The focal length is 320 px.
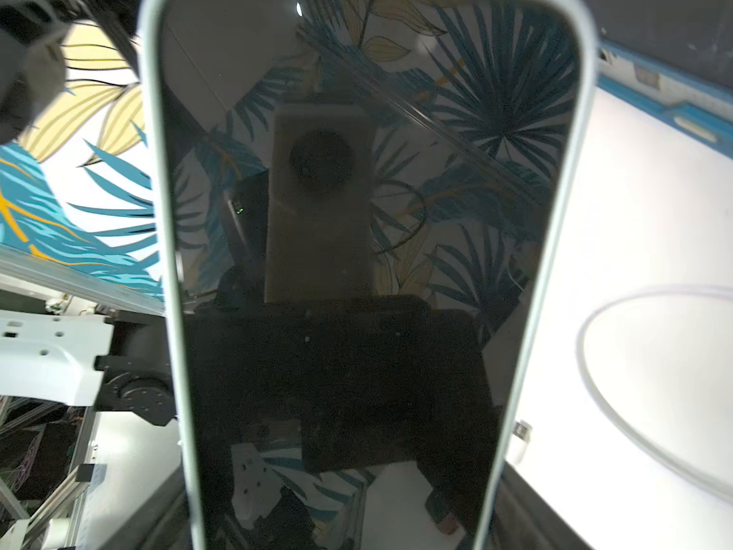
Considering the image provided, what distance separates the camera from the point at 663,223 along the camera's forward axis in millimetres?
192

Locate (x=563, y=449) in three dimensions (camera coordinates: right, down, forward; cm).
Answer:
(10.5, 8.7, 18.1)

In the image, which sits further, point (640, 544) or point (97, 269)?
point (97, 269)

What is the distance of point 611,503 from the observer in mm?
163

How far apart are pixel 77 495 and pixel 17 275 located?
1.356 feet

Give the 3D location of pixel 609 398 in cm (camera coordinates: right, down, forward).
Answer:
(12.6, 6.0, 17.8)

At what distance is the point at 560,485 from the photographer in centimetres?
17.6

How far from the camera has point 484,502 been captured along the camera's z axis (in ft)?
0.240

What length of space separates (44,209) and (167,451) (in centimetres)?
40.4

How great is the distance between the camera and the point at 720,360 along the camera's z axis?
16.0 centimetres

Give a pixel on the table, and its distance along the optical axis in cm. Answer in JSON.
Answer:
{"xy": [685, 191], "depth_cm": 19.2}

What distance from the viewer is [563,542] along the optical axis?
0.208ft

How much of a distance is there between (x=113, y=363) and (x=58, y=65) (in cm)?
21.0

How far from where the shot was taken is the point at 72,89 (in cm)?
38.9

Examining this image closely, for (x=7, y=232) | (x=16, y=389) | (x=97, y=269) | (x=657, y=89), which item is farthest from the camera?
(x=97, y=269)

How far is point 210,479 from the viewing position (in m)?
0.063

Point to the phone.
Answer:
(362, 291)

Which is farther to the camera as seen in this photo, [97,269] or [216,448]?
[97,269]

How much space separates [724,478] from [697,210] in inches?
4.78

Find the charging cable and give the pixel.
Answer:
(582, 350)
